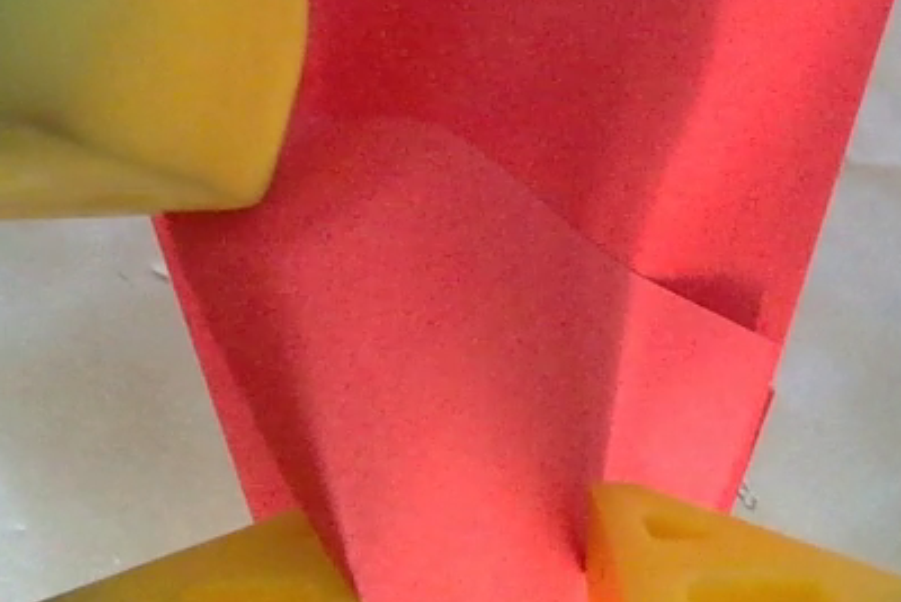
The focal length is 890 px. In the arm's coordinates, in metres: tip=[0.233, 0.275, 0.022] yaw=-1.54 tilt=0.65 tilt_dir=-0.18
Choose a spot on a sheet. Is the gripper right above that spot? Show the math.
Sheet: pixel (498, 388)
Spot straight below the gripper: (504, 527)
Offset right in the picture ≈ -0.001 m
Offset up in the picture ≈ 0.014 m
Picture right, in the arm's axes = (cos(yaw), sin(yaw)) = (cos(-1.54), sin(-1.54)) = (0.031, -1.000)
Picture up, in the arm's axes = (-sin(yaw), cos(yaw)) = (1.000, 0.031)
Move = offset right × picture right + offset up × picture up = -0.001 × (0.031, -1.000) + 0.014 × (1.000, 0.031) = (0.014, 0.001) m
New position = tip + move = (0.233, 0.275) + (0.014, 0.001) = (0.247, 0.276) m
Distance to move = √(0.014² + 0.001²) = 0.014 m
Lined up (within 0.02 m)? 0.014 < 0.02, so yes
